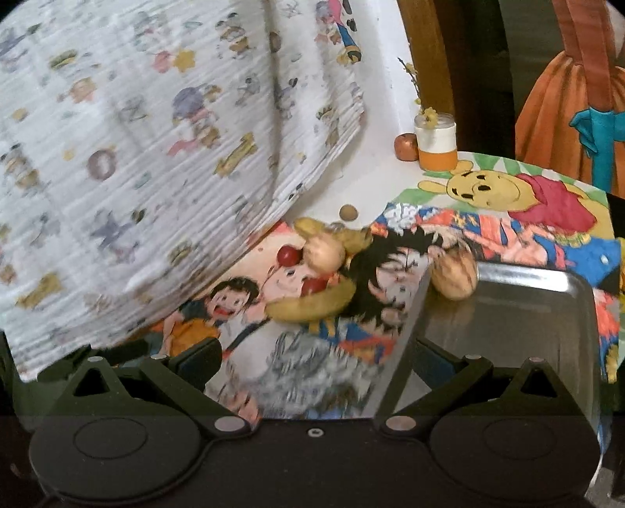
What's the z-distance of the surface at (417, 238) from the camera? I need it in cm. A rough figure will do.
38 centimetres
distance camera the surface at (170, 252)
I need it in cm. A rough figure will do.
33 centimetres
Distance between the surface at (414, 285) and the surface at (170, 252) please
I need it in cm. A rough figure will do.
29 centimetres
Okay, the surface at (414, 285) versus the surface at (336, 131): which one's closer to the camera?
The surface at (414, 285)
Estimate the true distance between the surface at (417, 238) and the surface at (480, 188). I need it in cm. A rough figure will do.
18 centimetres
Do you think the surface at (480, 188) or the surface at (556, 348) is closer to the camera?
The surface at (556, 348)
Estimate depth: the surface at (312, 305). I need it in cm. A rough figure will do.
30 centimetres
